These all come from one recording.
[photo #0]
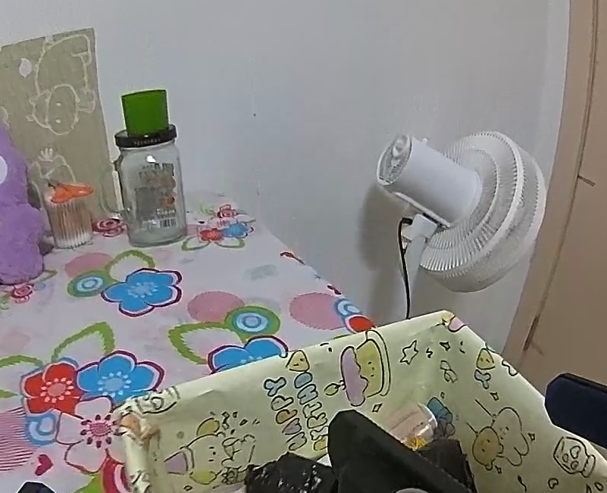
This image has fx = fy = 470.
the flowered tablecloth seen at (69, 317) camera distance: 40.8 centimetres.
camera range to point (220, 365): 35.5 centimetres.
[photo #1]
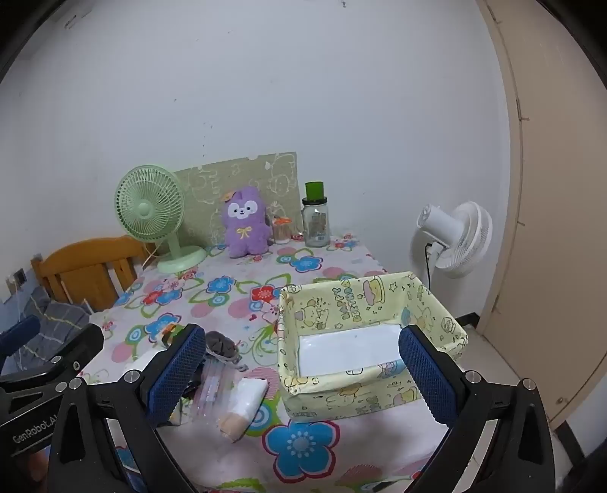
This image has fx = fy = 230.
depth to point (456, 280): 98.8 centimetres.
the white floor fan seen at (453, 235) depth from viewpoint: 66.1 centimetres.
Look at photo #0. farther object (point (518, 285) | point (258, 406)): Point (518, 285).
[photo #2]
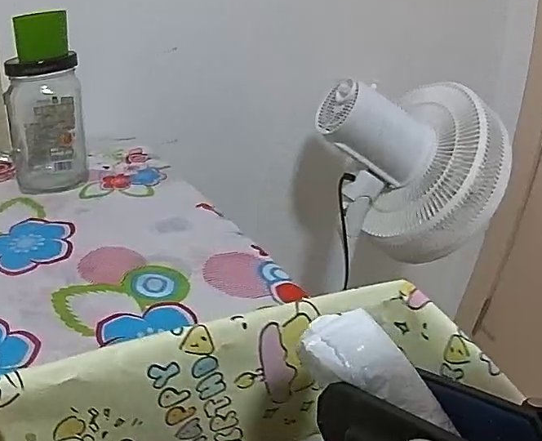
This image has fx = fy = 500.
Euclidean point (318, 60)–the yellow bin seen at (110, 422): 70.7 centimetres.
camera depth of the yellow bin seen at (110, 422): 15.6 centimetres.
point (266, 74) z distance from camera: 73.2 centimetres.
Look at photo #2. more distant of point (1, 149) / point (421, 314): Point (1, 149).
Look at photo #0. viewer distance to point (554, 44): 98.3 centimetres.
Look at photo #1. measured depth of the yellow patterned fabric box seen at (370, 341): 31.9 centimetres.
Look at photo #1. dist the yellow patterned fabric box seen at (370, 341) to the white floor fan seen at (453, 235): 57.0 centimetres.
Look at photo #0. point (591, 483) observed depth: 16.8 centimetres.
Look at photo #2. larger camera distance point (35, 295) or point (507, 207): Point (507, 207).
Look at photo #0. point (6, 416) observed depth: 28.6 centimetres.
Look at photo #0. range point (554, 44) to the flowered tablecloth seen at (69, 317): 120.5 centimetres.
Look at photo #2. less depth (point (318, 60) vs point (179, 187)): Point (179, 187).
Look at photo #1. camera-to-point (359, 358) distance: 29.6 centimetres.
